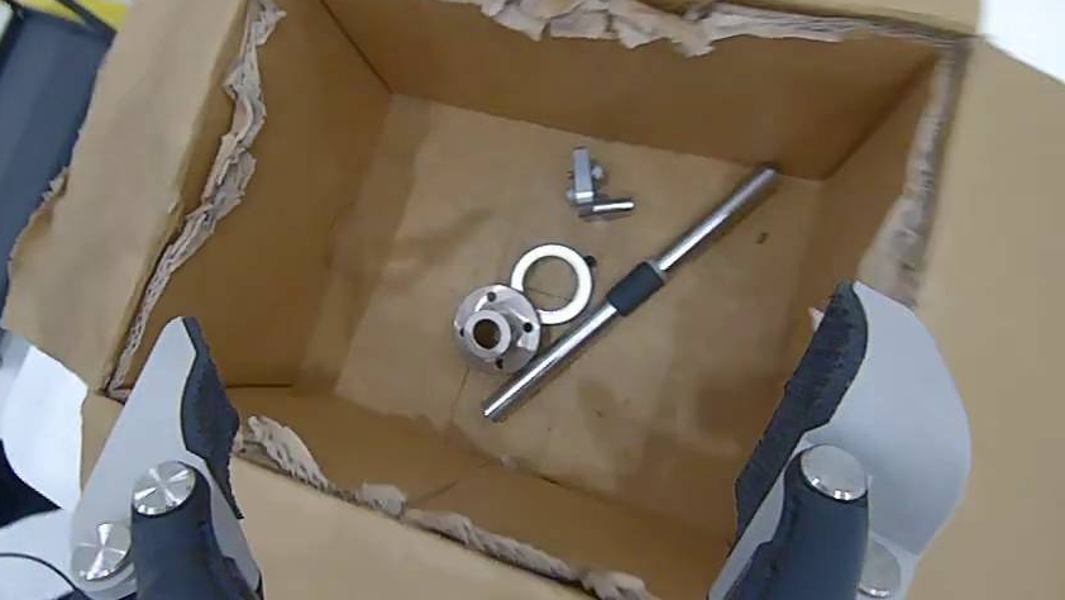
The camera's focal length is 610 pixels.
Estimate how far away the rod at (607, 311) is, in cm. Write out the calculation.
True size: about 22.9 cm
Opposite edges: (485, 417), (773, 170)
Size in pixels = sqrt((773 - 485)^2 + (417 - 170)^2) = 379 px
Depth = focal length * true size / size in pixels = 610 * 22.9 / 379 = 36.9 cm
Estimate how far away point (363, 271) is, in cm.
41.3
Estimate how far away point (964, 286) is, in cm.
20.2
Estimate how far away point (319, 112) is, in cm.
35.0
